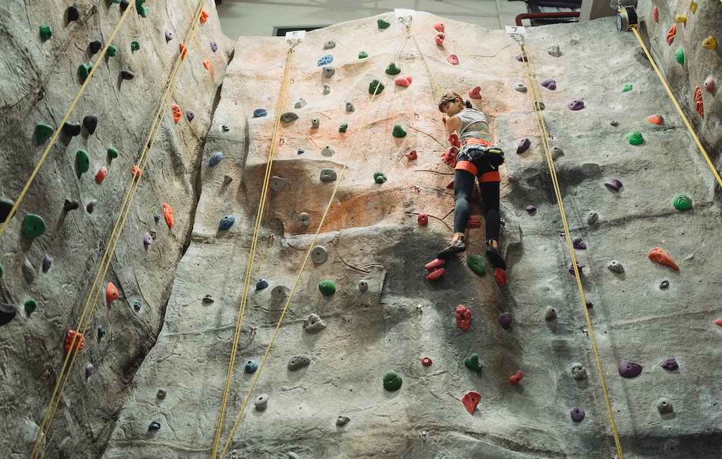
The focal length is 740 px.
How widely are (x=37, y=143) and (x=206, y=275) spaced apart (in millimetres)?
1328

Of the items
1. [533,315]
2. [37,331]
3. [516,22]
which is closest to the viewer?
[37,331]

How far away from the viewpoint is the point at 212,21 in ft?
19.7

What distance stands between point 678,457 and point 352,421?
1542mm

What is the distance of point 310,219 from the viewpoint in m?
4.68

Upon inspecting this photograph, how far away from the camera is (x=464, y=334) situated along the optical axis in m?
3.83

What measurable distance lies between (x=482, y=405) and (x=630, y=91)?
111 inches

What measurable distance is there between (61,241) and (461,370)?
2.06 m

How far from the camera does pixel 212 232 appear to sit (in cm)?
468

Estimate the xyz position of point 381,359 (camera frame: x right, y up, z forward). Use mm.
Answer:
(103, -667, 3799)

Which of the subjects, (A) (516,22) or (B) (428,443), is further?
(A) (516,22)

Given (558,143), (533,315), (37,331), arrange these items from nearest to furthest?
(37,331) → (533,315) → (558,143)

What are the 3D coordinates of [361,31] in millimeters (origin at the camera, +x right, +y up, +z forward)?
(3, 1625, 6047)

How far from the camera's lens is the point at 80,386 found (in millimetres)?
3602

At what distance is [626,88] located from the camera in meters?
5.27

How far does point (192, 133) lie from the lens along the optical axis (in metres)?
5.16

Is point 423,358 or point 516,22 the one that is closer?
point 423,358

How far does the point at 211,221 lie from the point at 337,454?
1.90 metres

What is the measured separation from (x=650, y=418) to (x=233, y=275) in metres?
2.43

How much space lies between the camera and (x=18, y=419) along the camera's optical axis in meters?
3.17

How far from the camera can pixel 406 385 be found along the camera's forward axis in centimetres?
362

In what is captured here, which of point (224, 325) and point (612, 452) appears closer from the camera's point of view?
point (612, 452)

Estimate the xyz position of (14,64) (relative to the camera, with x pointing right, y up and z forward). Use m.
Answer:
(-1.57, 0.75, 3.36)
